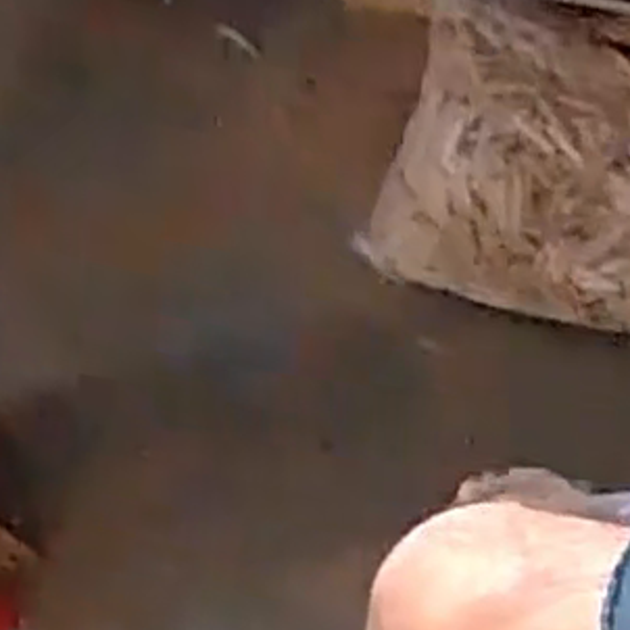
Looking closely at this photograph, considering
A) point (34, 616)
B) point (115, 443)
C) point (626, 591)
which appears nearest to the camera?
point (626, 591)

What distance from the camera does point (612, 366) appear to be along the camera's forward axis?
111.0 centimetres

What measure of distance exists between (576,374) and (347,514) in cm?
21.5

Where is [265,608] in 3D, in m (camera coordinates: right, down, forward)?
(-0.037, 0.229, 1.121)

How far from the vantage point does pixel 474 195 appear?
107.0 centimetres

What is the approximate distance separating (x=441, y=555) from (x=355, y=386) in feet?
1.96

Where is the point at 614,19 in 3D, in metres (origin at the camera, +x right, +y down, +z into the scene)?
(0.239, -0.237, 1.116)

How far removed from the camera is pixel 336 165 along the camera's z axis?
1258 mm

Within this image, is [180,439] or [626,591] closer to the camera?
[626,591]

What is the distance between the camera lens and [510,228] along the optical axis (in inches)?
42.18

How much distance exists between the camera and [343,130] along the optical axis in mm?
1239

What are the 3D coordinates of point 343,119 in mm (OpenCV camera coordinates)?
(25, -169, 1232)

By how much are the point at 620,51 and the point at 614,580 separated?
704 millimetres

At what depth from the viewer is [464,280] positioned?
1.11 meters

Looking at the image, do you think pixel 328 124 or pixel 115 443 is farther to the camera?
pixel 328 124

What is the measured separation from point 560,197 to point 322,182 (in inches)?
11.27

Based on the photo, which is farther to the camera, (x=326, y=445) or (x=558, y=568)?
(x=326, y=445)

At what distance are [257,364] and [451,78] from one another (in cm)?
27.4

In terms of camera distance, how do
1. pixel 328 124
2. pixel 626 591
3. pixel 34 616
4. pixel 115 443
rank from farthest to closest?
pixel 328 124 → pixel 115 443 → pixel 34 616 → pixel 626 591

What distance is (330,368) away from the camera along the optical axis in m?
1.13

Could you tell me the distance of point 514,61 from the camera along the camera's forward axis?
3.652 feet

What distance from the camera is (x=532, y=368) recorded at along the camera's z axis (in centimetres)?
112.0

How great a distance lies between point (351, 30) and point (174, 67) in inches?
6.38
